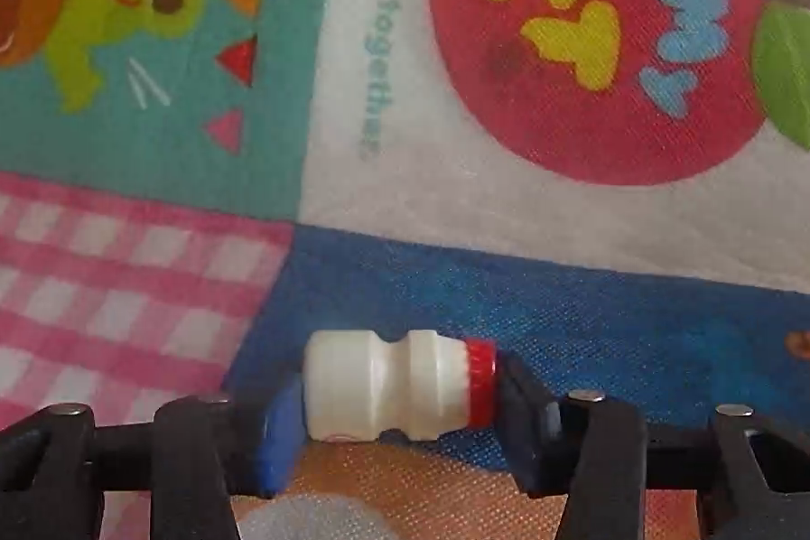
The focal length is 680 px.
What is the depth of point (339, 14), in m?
0.211
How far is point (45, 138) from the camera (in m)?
0.235
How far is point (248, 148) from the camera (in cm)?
22.1
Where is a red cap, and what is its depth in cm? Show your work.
Position in the image: (481, 350)
Edge pixels: (480, 339), (482, 426)
Apparent span = sqrt((482 - 480)**2 + (426 - 339)**2) = 87 px
Actual span ~ 1.9 cm
Distance = focal length * actual span / apparent span = 680 * 1.9 / 87 = 14.9 cm
